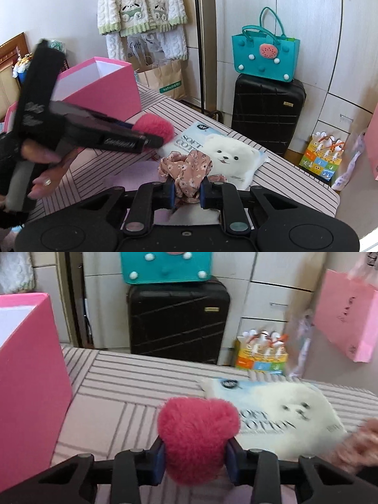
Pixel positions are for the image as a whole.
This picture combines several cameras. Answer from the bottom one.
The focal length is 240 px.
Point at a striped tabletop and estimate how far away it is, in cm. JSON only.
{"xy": [129, 392], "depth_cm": 23.4}
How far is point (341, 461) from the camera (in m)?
0.121
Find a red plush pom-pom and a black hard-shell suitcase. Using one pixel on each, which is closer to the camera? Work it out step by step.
Red plush pom-pom: at (198, 438), depth ≈ 13.5 cm
Black hard-shell suitcase: at (178, 323), depth ≈ 79.5 cm
Compare the depths: 13.5 < 79.5
Closer to the camera: red plush pom-pom
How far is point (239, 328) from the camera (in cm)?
111.6
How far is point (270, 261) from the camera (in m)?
0.879
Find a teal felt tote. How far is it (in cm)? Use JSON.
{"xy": [166, 257], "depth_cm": 67.2}
